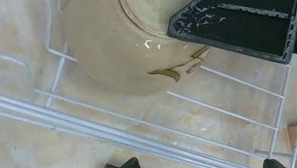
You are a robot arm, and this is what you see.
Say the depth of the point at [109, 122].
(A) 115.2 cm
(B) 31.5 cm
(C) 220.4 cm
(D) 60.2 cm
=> B
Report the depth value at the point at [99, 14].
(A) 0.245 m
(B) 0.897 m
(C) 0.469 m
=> A
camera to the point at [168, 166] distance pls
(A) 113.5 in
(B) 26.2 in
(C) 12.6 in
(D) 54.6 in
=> C
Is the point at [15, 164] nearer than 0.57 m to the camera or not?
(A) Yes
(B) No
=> A
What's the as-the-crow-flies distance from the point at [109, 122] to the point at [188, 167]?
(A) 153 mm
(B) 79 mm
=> B
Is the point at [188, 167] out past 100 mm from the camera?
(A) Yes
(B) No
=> A
